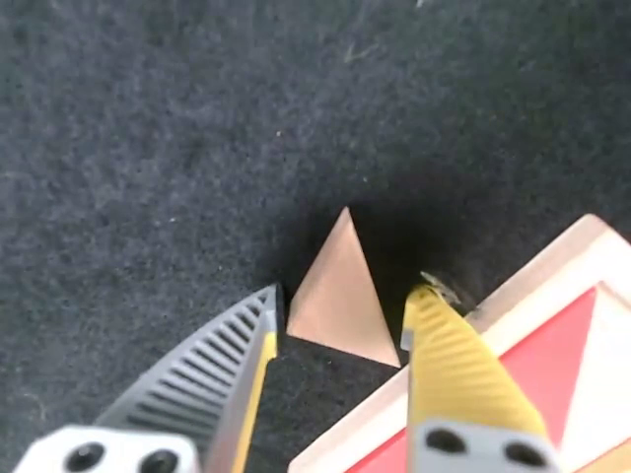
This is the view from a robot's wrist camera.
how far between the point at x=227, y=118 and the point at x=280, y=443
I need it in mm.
Approximately 99 mm
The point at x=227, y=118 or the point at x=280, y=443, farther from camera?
The point at x=280, y=443
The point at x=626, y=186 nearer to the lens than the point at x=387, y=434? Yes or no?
Yes
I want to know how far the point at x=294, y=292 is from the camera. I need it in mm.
Approximately 110 mm
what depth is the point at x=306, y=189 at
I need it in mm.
Approximately 96 mm
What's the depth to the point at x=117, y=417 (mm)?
Approximately 80 mm
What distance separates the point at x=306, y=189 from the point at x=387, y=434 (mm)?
Approximately 77 mm
